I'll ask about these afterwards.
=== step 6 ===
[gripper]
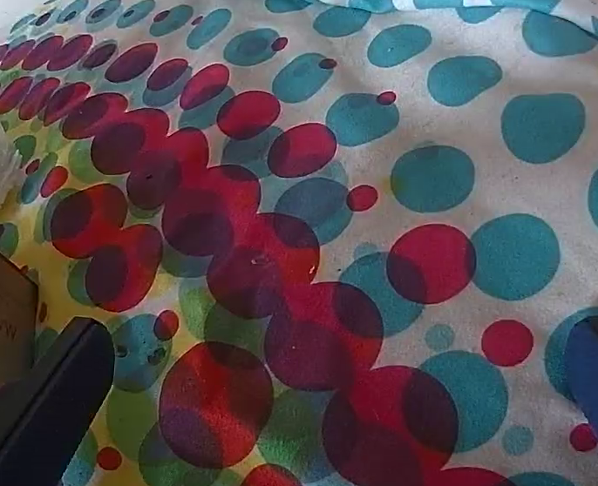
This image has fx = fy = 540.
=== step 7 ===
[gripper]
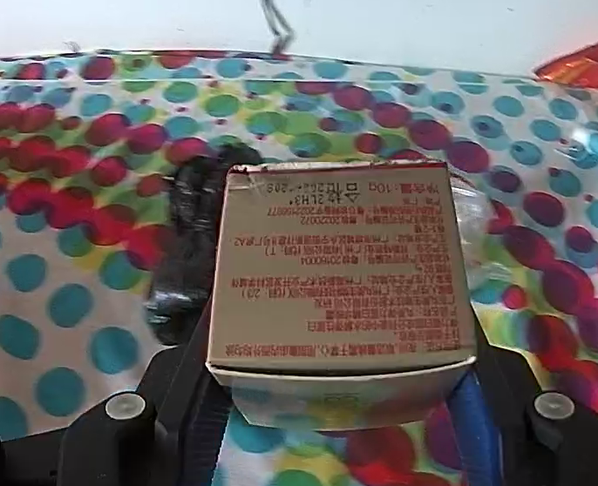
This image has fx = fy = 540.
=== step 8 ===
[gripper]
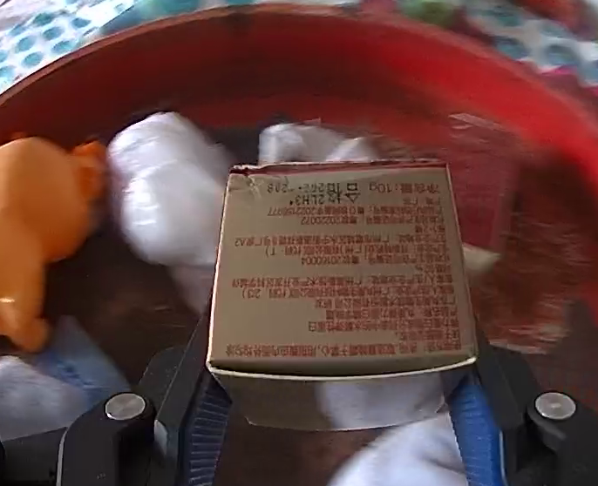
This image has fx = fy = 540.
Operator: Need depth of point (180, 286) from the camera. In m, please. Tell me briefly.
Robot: Close to 0.191 meters.
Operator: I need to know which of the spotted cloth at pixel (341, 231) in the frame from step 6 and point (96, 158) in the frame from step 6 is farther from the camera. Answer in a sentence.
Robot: Point (96, 158) in the frame from step 6, it's more distant.
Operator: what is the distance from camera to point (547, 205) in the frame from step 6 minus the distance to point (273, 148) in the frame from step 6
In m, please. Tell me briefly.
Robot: Looks like -0.048 meters.
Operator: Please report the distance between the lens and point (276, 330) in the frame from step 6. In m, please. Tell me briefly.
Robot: Roughly 0.139 meters from the viewpoint.
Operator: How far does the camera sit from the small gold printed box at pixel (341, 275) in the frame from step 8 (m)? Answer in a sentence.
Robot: It's about 0.093 meters away.
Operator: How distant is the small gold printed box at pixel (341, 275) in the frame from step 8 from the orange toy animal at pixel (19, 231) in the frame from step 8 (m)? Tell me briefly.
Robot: About 0.118 meters apart.
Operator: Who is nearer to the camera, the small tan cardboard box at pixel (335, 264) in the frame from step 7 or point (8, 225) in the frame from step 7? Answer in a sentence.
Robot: The nearer one is the small tan cardboard box at pixel (335, 264) in the frame from step 7.
